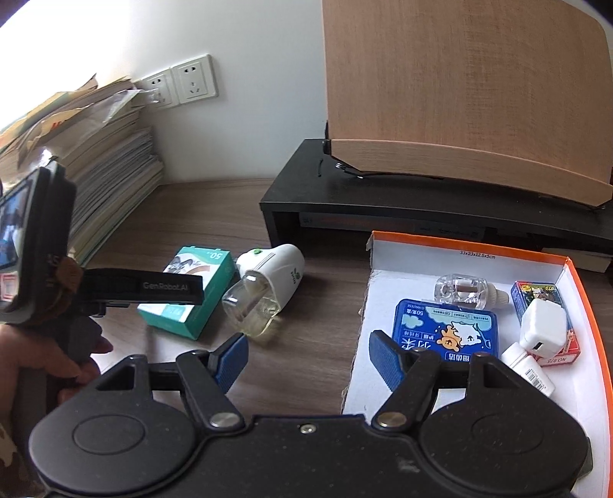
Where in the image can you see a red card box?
[536,295]

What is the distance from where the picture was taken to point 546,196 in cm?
24.1

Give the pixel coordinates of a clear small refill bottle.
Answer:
(465, 289)

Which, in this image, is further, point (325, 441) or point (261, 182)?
point (261, 182)

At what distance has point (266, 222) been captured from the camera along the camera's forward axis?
302mm

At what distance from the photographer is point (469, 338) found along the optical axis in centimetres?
19.0

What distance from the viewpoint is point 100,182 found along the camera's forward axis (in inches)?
15.39

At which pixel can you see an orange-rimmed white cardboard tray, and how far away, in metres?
(421, 253), 0.269 metres

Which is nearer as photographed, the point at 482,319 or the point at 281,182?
the point at 482,319

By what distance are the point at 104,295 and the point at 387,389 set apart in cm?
21.0

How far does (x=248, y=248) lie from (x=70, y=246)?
307 millimetres

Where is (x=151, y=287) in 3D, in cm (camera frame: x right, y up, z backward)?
(-9.8, -1.2, -16.1)

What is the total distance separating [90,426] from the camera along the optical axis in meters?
0.043

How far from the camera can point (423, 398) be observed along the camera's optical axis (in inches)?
2.52

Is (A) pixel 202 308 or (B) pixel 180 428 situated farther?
(A) pixel 202 308

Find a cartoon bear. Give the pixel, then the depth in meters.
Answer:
[450, 341], 0.192 meters

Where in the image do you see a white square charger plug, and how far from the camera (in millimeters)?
[541,325], 168 millimeters

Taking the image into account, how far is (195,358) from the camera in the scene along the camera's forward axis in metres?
0.087

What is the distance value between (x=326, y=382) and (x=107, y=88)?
57.2 cm

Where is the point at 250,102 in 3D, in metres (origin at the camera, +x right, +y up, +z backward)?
(-0.097, 0.277, -0.417)

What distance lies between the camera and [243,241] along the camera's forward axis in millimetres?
368

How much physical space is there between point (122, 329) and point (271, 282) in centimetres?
19.9
